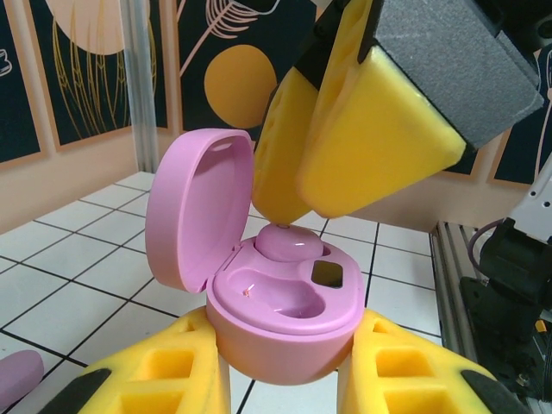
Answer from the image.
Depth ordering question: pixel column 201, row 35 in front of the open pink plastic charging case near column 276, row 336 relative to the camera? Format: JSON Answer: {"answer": false}
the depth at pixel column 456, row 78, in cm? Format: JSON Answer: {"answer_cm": 8.0}
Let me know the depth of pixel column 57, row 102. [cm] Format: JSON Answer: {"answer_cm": 63.8}
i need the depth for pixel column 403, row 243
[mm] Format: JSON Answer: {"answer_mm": 638}
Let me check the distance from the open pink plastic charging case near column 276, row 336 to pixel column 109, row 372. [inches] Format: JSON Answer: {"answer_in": 1.2}
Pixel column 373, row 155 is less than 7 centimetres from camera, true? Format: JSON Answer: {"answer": false}
